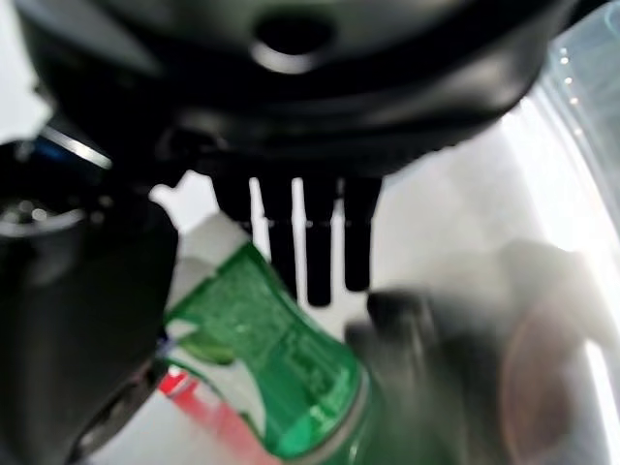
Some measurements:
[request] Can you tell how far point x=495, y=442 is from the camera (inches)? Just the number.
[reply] 2.8
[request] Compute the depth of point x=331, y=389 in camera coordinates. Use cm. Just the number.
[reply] 8.8
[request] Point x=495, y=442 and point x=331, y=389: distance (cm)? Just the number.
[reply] 4.3
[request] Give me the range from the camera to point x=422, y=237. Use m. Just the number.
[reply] 0.124
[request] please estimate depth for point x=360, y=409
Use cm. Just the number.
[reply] 8.4
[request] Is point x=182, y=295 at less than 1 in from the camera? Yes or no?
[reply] no
